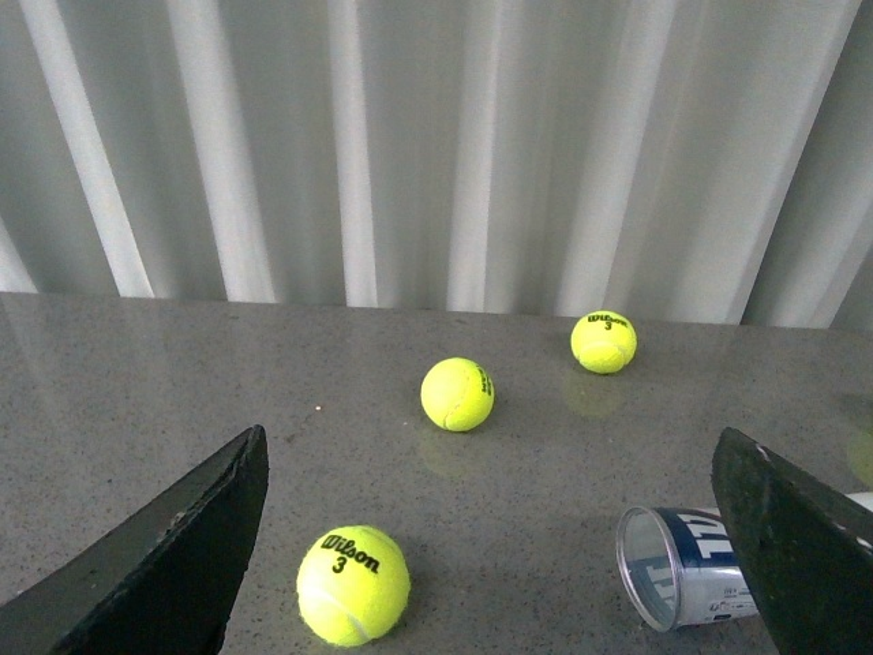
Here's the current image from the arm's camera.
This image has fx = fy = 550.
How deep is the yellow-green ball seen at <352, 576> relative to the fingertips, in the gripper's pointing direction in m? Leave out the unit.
0.122

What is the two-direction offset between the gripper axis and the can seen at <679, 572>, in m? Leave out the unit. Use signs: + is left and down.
[-0.127, 0.195]

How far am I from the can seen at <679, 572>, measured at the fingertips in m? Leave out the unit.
0.260

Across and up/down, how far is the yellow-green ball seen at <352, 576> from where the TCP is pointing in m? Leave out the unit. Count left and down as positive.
[0.056, 0.205]

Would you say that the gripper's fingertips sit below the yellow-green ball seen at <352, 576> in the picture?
no

